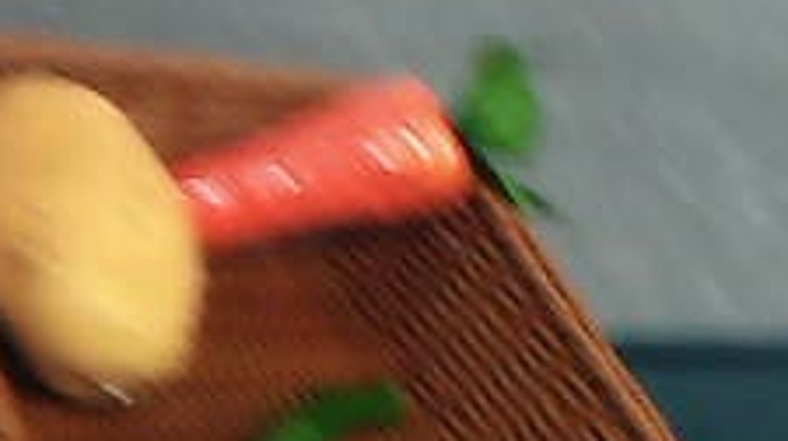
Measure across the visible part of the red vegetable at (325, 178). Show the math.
True size ≈ 3.6 cm
Edges: (304, 113), (341, 226)
Apparent size = √((341 − 304)² + (226 − 113)²) = 119 px
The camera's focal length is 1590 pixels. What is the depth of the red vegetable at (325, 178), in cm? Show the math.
Depth = focal length × true size ÷ apparent size = 1590 × 3.6 ÷ 119 = 48.1 cm
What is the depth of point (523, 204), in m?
0.51
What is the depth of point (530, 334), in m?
0.48
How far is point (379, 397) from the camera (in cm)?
47.5
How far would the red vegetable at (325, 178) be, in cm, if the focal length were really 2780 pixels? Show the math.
Depth = focal length × true size ÷ apparent size = 2780 × 3.6 ÷ 119 = 84.1 cm
